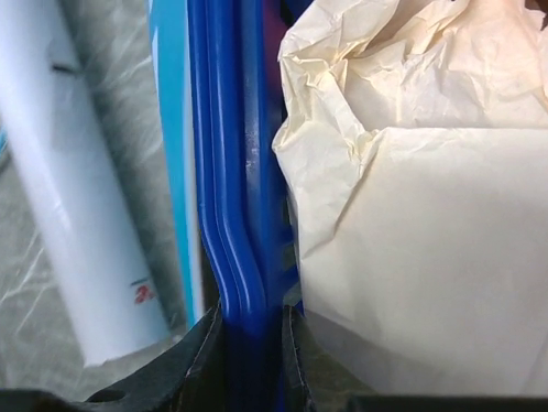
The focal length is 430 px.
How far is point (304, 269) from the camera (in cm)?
12.8
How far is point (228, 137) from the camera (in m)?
0.12
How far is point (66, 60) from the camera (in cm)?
30.8
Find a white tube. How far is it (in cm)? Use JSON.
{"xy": [22, 41], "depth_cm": 29.0}
